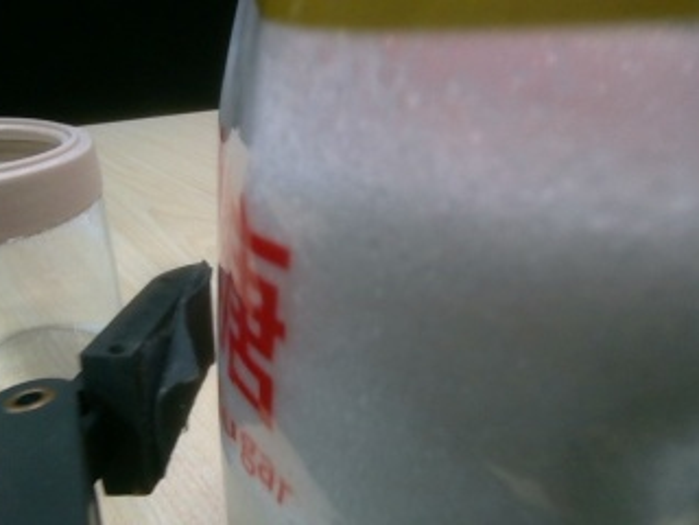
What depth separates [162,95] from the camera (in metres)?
0.64

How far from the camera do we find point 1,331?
13.2cm

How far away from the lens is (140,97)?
62.2 cm

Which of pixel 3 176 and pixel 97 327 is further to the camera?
pixel 97 327

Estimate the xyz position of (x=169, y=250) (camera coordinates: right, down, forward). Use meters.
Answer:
(-0.113, -0.008, 0.292)

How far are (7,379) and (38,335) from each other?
0.052ft

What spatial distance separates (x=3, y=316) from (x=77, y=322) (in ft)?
0.07

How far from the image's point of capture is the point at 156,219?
1.093 feet

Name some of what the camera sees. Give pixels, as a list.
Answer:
- pouch (520, 272)

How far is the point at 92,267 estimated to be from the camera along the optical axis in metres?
0.15

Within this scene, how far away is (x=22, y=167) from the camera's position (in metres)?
0.12

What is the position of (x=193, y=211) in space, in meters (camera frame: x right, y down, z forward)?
(-0.117, -0.038, 0.349)

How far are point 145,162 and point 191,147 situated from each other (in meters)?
0.07

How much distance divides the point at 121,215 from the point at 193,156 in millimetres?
153

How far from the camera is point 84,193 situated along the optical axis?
0.14 metres

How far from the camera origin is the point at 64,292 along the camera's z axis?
14.2 centimetres
